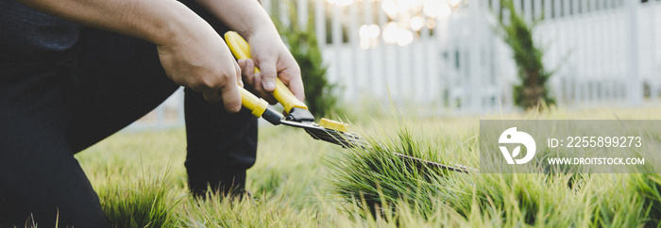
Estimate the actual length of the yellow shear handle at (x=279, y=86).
0.164 meters
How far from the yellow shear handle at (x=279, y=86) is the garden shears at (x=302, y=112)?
0.068 meters
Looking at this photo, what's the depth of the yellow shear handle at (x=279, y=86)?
0.820 meters
